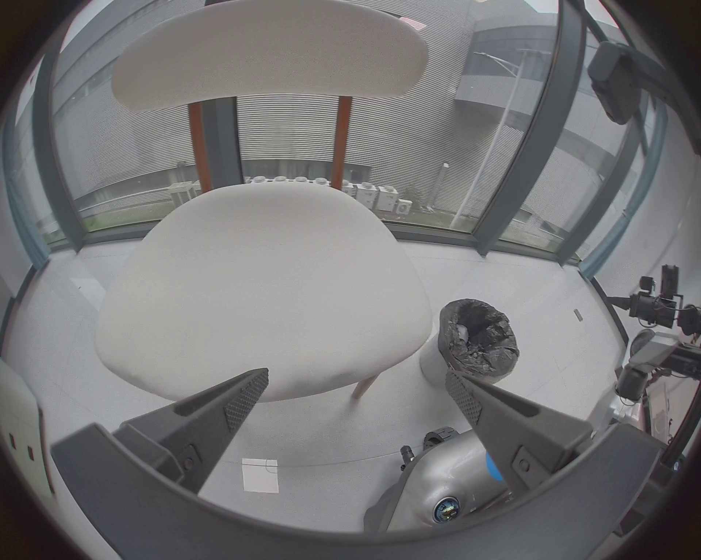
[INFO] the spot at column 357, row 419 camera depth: 45.2 cm
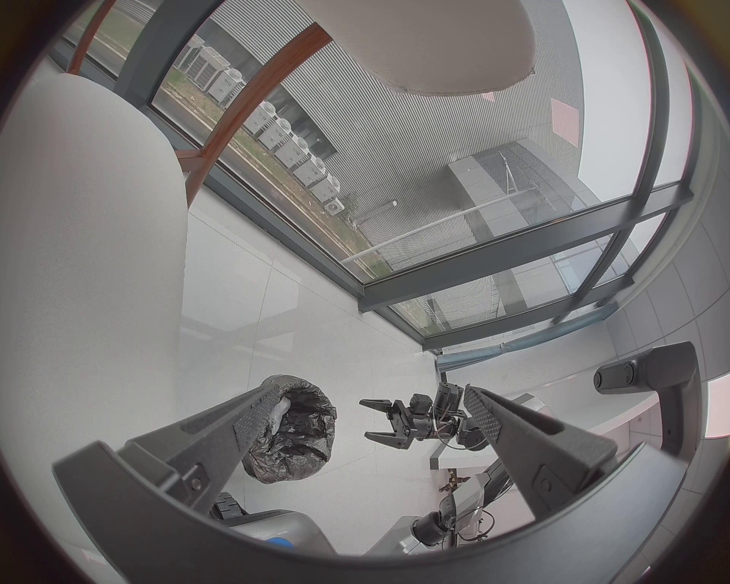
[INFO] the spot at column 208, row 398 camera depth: 40.1 cm
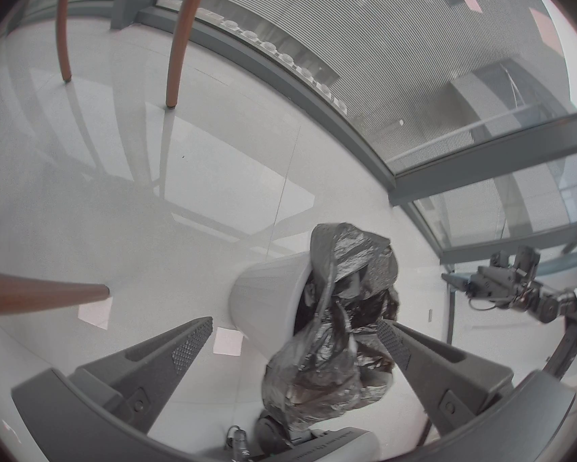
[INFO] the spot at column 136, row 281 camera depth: 22.2 cm
